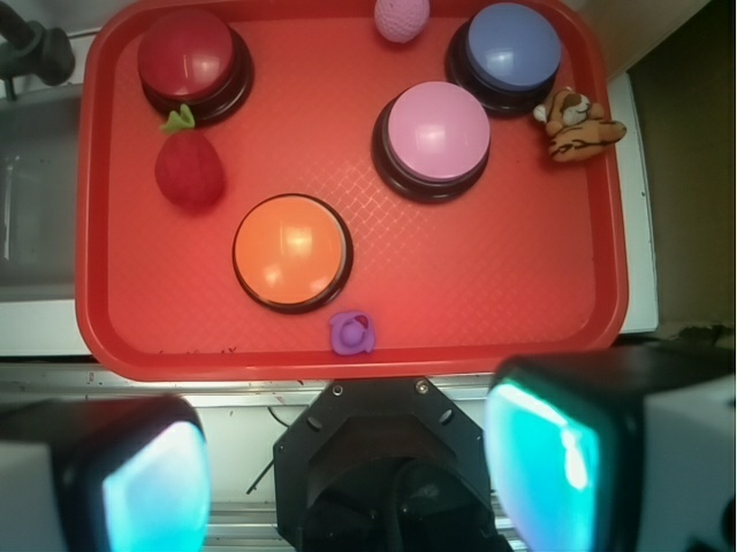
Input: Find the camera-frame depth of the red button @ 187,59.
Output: Roughly 260 mm from the viewpoint.
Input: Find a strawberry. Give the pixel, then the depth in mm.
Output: 187,171, 249 mm
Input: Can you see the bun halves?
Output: No
